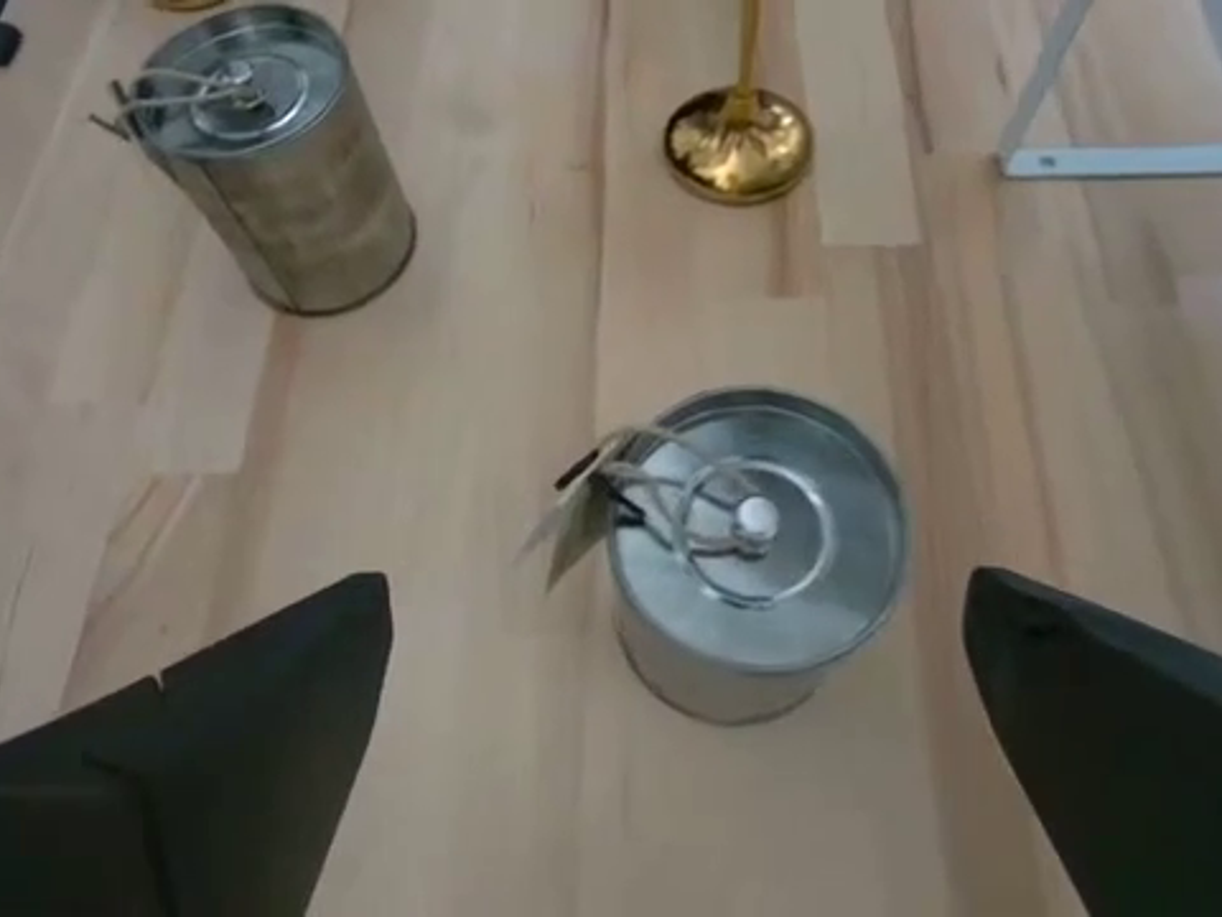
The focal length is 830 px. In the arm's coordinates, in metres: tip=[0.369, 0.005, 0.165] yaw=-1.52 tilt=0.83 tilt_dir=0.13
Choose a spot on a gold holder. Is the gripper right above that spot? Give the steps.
Gold holder: pixel (739, 138)
Spot straight below the gripper: (678, 771)
Gap right in the image ~ 0.035 m
Gap up in the image ~ 0.260 m
Image right, in the arm's axes = (cos(yaw), sin(yaw)) = (cos(-1.52), sin(-1.52)) = (0.051, -0.999)
Image up, in the arm's axes = (-sin(yaw), cos(yaw)) = (0.999, 0.051)
Move = gap right * image right + gap up * image up = 0.035 * (0.051, -0.999) + 0.260 * (0.999, 0.051) = (0.262, -0.022) m
New position = tip + move = (0.369, 0.005) + (0.262, -0.022) = (0.631, -0.017) m
Distance to move = sqrt(0.262**2 + (-0.022)**2) = 0.263 m
Lined up (within 0.02 m)? 0.263 >= 0.02, so no
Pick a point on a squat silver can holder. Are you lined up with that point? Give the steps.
Squat silver can holder: pixel (245, 115)
Spot straight below the gripper: (678, 771)
Gap right in the image ~ -0.139 m
Gap up in the image ~ 0.197 m
Image right, in the arm's axes = (cos(yaw), sin(yaw)) = (cos(-1.52), sin(-1.52)) = (0.051, -0.999)
Image up, in the arm's axes = (-sin(yaw), cos(yaw)) = (0.999, 0.051)
Move = gap right * image right + gap up * image up = -0.139 * (0.051, -0.999) + 0.197 * (0.999, 0.051) = (0.190, 0.149) m
New position = tip + move = (0.369, 0.005) + (0.190, 0.149) = (0.559, 0.154) m
Distance to move = sqrt(0.190**2 + 0.149**2) = 0.241 m
Lined up (within 0.02 m)? 0.241 >= 0.02, so no
